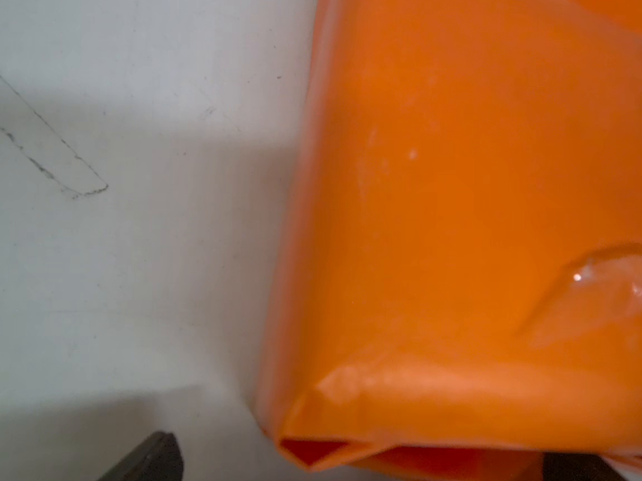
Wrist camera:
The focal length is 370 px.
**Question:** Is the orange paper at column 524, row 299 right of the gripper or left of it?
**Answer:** right

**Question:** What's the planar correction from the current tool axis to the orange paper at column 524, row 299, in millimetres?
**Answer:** 36 mm right and 39 mm up

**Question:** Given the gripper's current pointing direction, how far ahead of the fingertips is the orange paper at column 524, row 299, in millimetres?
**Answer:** ~7 mm

